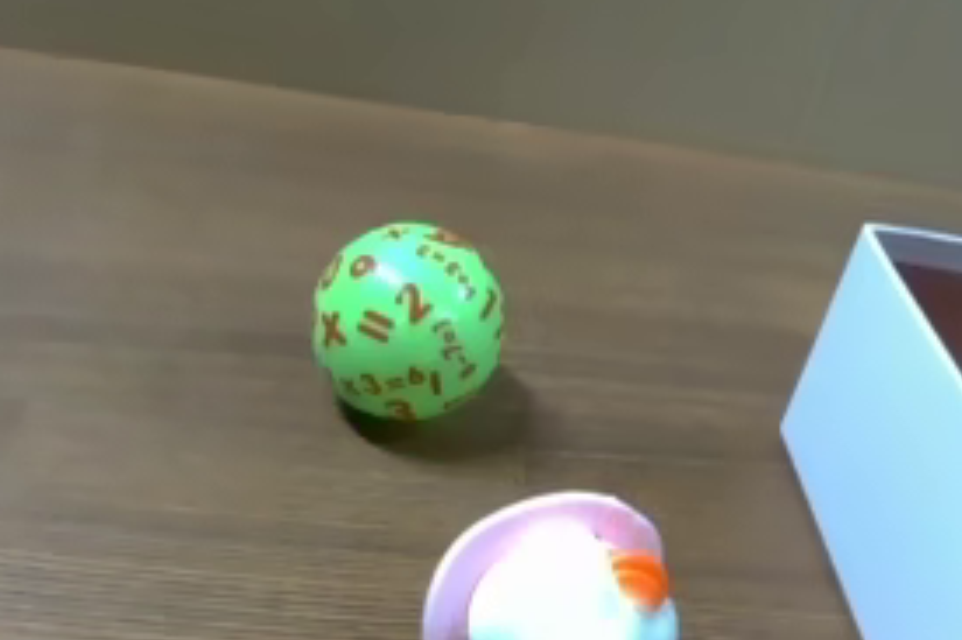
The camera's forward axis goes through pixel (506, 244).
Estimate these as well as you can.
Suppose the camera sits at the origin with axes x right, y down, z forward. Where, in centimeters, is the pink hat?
[2.2, 6.9, 29.7]
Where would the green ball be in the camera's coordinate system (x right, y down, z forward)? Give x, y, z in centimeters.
[-2.9, 2.0, 35.2]
